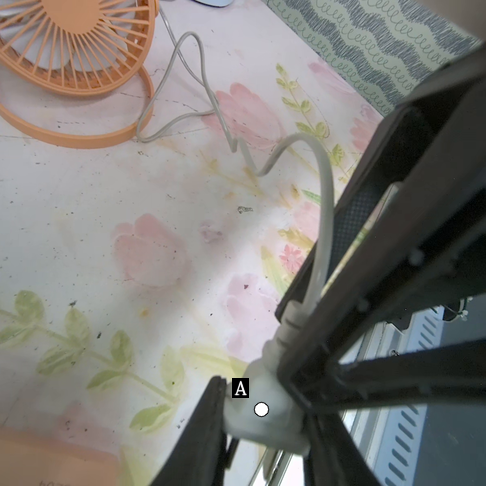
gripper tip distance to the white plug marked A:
0.022 metres.
